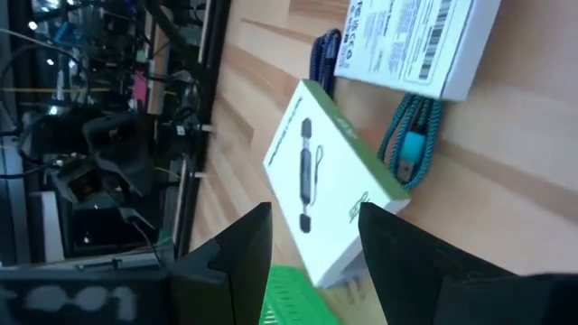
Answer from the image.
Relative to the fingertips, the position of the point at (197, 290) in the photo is lower.
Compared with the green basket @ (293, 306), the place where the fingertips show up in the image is higher.
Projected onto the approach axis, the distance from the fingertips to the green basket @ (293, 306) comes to 8.3 centimetres.
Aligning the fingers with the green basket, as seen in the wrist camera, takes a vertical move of 12.9 centimetres down.
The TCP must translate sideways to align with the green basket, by 0.8 centimetres left.
